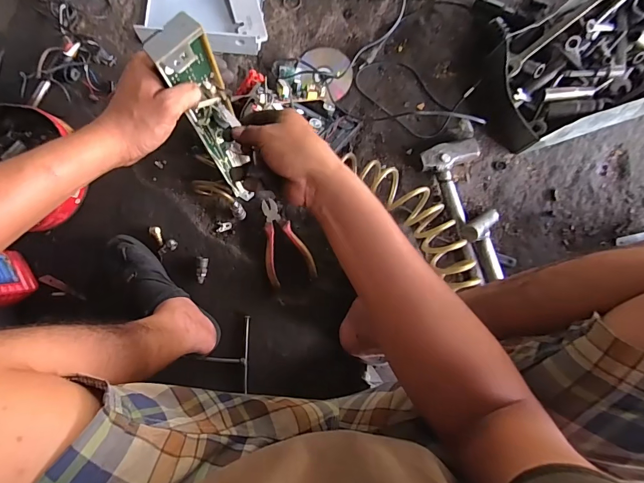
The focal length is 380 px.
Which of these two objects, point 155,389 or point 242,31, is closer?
point 155,389

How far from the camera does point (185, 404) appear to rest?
354mm

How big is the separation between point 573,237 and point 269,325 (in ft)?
1.959

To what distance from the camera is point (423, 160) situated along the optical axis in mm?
729

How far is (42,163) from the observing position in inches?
11.75

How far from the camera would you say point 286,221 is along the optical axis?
2.366 feet

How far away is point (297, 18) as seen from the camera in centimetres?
77.1

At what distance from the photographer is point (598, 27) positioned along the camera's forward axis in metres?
0.720

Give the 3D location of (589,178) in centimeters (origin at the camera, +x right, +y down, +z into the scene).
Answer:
(50.3, -12.0, 78.0)

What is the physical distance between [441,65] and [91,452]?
830 mm

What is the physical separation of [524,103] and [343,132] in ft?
1.099

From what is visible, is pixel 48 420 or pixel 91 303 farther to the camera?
pixel 91 303

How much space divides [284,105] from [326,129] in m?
0.095

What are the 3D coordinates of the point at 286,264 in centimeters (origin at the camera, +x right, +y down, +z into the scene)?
(-7.2, 4.4, 72.0)

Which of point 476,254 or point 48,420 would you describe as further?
point 476,254

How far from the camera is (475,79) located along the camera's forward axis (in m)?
0.750

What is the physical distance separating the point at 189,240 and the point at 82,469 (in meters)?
0.510

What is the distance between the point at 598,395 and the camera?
1.090ft

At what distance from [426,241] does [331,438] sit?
47.1 centimetres

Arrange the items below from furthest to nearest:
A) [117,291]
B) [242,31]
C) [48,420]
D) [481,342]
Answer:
[242,31]
[117,291]
[481,342]
[48,420]

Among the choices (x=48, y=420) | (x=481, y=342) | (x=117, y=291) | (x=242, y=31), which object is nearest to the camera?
(x=48, y=420)

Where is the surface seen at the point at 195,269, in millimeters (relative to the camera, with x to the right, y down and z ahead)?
(-247, 55, 709)

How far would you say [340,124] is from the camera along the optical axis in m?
0.723
